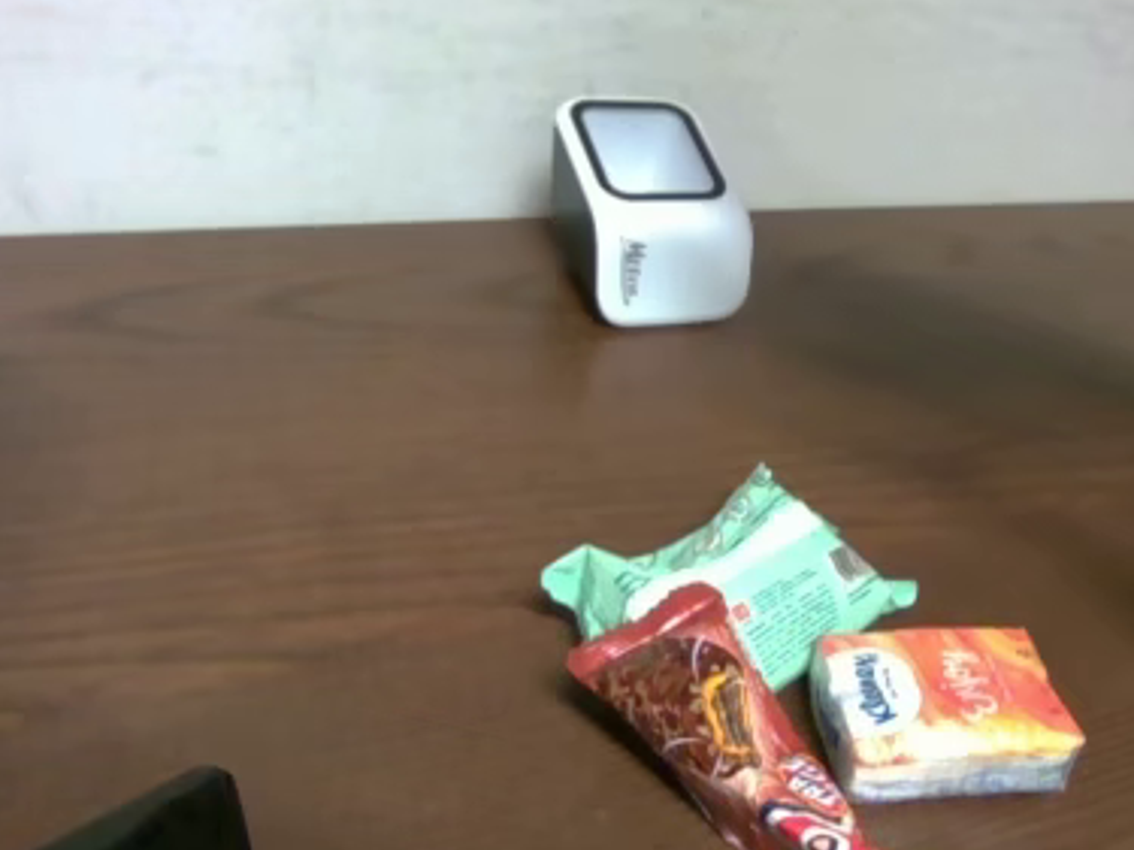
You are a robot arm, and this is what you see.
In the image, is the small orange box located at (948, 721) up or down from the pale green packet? down
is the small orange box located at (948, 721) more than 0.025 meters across Yep
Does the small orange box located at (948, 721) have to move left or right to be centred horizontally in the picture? left
